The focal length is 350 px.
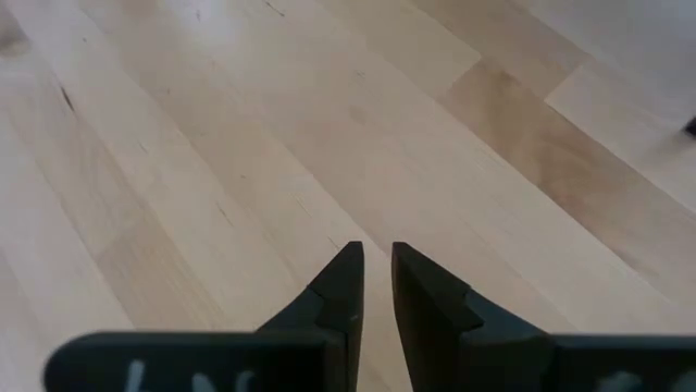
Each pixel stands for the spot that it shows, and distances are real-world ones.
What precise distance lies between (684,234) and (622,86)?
0.093m

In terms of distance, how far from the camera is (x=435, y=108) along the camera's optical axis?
0.743ft

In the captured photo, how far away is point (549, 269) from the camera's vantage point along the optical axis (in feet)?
0.624

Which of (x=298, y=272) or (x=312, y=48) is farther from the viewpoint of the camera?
(x=312, y=48)

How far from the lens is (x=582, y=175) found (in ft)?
0.665

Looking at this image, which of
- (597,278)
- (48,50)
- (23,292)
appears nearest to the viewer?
(597,278)

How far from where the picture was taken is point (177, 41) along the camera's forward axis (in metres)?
0.268

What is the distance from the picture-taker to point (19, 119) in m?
0.265

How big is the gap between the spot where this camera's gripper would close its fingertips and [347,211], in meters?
0.105

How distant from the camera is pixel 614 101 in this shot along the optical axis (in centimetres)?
21.3

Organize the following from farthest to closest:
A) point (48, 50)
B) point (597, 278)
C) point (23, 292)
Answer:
1. point (48, 50)
2. point (23, 292)
3. point (597, 278)

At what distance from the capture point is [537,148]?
211mm

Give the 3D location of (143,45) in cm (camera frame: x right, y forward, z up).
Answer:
(-15.8, 27.2, 11.6)

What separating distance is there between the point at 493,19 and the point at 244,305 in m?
0.248

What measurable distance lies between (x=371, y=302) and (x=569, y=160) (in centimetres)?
14.2

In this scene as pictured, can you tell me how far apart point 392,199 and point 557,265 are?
97mm

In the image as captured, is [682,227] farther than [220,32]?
No

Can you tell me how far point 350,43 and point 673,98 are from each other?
203mm

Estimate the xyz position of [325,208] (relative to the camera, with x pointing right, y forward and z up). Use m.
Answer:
(-0.013, 0.215, -0.008)

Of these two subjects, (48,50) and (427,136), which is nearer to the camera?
(427,136)

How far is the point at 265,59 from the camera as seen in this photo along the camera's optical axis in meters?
0.254

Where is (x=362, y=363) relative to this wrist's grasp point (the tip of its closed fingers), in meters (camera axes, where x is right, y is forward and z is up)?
(-0.002, 0.078, -0.071)

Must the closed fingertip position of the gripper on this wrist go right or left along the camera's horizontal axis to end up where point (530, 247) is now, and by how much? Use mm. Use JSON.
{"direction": "right", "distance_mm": 91}

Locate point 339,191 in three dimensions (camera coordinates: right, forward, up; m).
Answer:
(-0.004, 0.218, 0.002)

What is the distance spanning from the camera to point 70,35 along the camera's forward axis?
284mm

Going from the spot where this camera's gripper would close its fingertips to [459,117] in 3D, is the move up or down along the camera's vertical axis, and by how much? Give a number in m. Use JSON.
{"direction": "up", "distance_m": 0.068}

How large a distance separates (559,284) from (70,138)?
1.096ft
